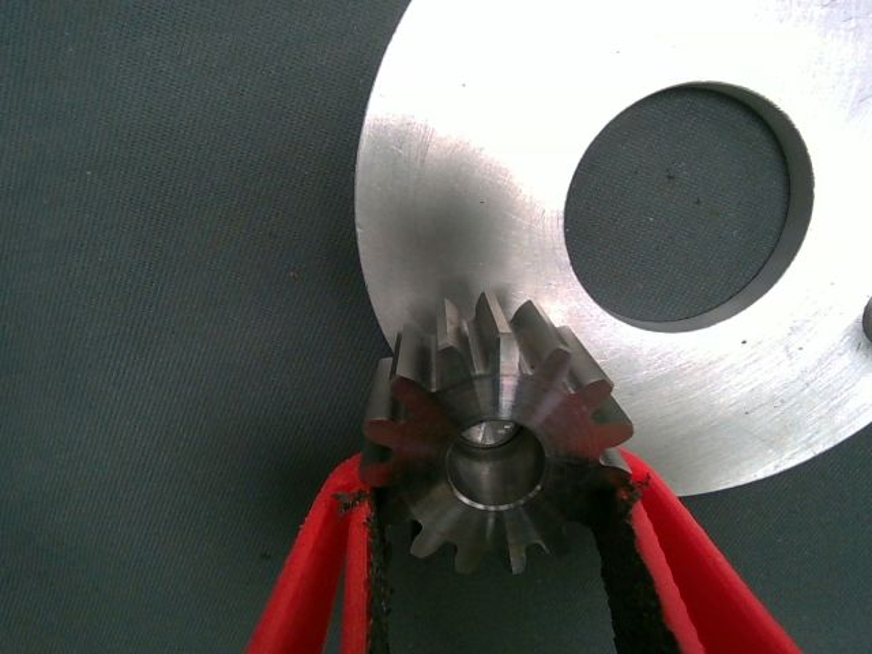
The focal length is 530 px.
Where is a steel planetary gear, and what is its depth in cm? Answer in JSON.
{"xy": [495, 418], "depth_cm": 7.6}
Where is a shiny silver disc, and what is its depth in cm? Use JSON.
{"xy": [485, 116], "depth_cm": 10.2}
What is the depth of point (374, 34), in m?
0.103
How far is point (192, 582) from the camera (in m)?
0.148
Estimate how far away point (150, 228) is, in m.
0.118
